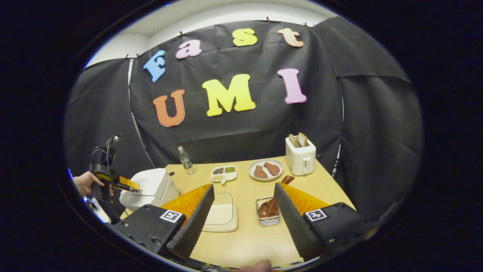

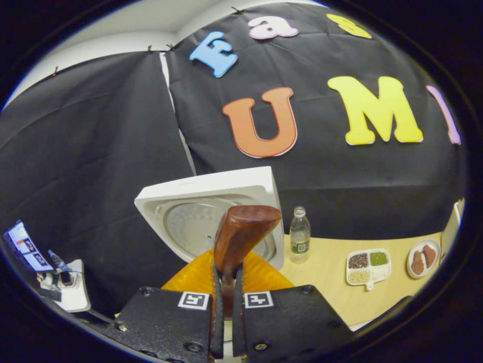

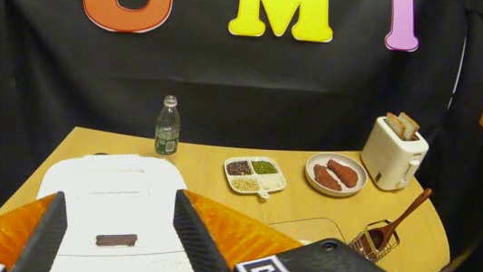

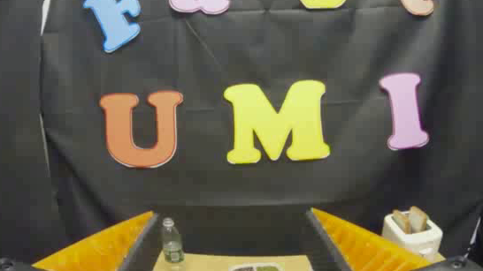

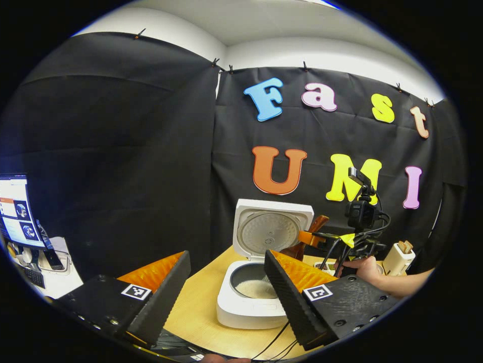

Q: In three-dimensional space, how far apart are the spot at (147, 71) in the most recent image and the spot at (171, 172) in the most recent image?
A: 65.7 cm
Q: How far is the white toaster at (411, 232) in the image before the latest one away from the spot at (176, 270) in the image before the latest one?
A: 71.0 cm
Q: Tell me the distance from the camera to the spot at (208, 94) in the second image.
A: 62.5 cm
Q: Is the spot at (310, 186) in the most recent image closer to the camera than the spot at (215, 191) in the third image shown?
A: nope
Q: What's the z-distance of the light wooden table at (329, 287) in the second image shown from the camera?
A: 30.8 cm
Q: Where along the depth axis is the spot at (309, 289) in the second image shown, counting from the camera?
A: 6.4 cm
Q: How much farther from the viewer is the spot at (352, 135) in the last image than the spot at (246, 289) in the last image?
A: 31.5 cm
